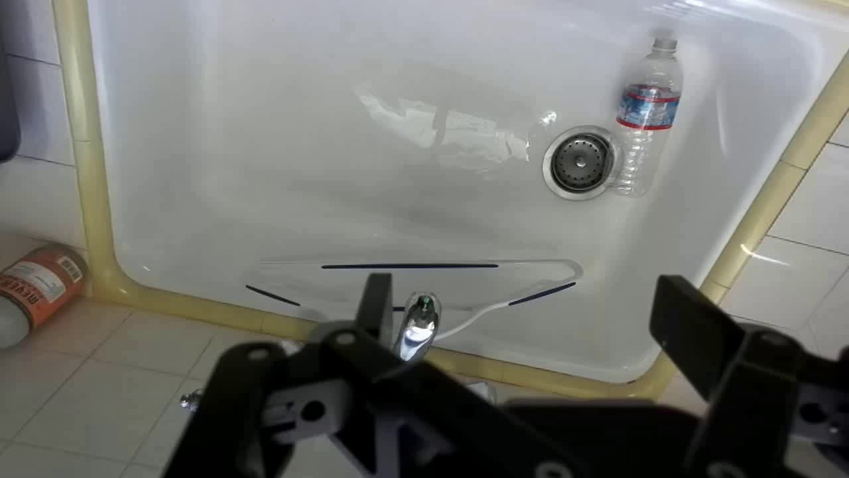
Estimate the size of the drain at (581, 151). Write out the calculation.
Actual size ≈ 10.8 cm
Opposite edges: (569, 198), (588, 126)
Size in pixels = √((588 − 569)² + (198 − 126)²) = 74 px
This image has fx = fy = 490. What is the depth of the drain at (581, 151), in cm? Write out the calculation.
Distance from the camera = focal length × actual size ÷ size in pixels = 490 × 10.8 ÷ 74 = 71.5 cm
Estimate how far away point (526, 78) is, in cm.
64.2
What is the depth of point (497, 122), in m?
0.674
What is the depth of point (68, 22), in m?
0.475
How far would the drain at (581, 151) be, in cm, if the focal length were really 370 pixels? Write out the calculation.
Distance from the camera = focal length × actual size ÷ size in pixels = 370 × 10.8 ÷ 74 = 54.0 cm
